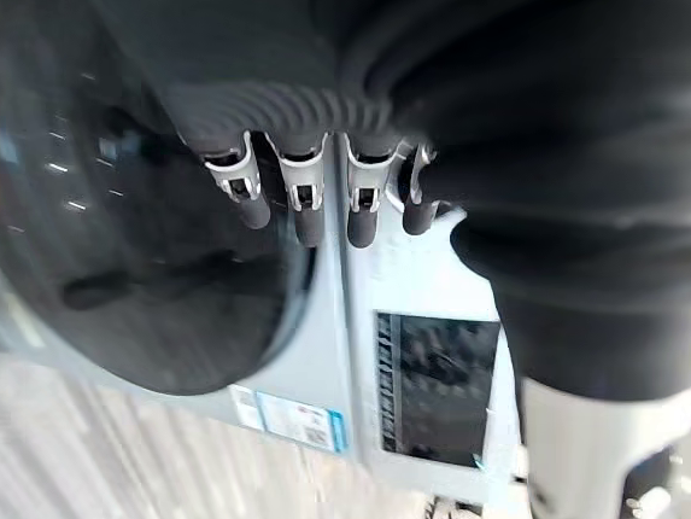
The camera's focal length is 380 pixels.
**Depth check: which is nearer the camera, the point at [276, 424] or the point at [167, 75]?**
The point at [167, 75]

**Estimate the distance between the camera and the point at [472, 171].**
68 millimetres

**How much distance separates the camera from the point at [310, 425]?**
343 millimetres

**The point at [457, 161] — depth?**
70 millimetres

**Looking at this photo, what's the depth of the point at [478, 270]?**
78 millimetres

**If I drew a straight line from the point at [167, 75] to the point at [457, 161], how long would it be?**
60 millimetres

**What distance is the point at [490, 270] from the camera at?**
75 millimetres

